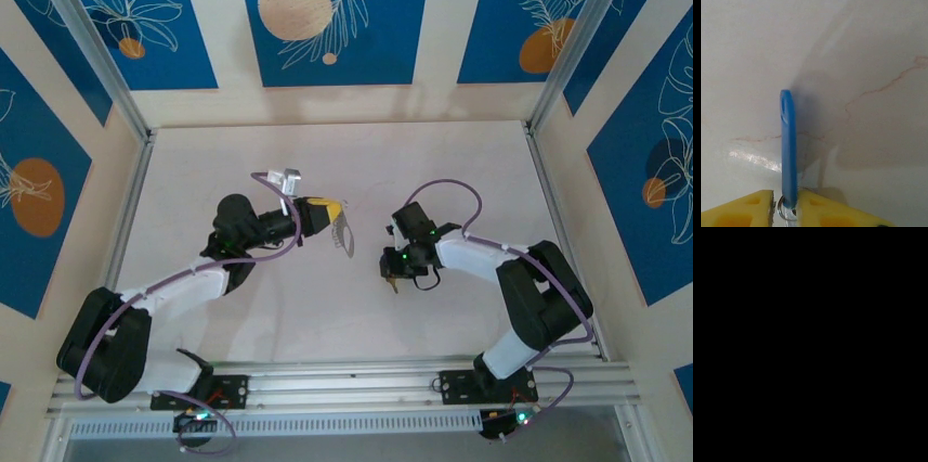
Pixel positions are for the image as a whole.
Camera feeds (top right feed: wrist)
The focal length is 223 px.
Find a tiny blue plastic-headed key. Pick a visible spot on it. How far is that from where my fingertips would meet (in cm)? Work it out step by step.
Where the fingertips would meet: at (785, 200), depth ~ 9.4 cm
Tiny blue plastic-headed key: at (788, 149), depth ~ 8.5 cm
Ahead = object depth - fingertip depth = 8.5 - 9.4 = -0.9 cm
Right of the fingertips ~ 0.1 cm
Down from the fingertips ~ -2.3 cm
Total distance = sqrt(ahead**2 + right**2 + down**2) = sqrt((-0.9)**2 + 0.1**2 + (-2.3)**2) = 2.5 cm
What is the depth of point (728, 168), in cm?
11.6
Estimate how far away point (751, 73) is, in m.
0.099
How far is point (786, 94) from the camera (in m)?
0.086
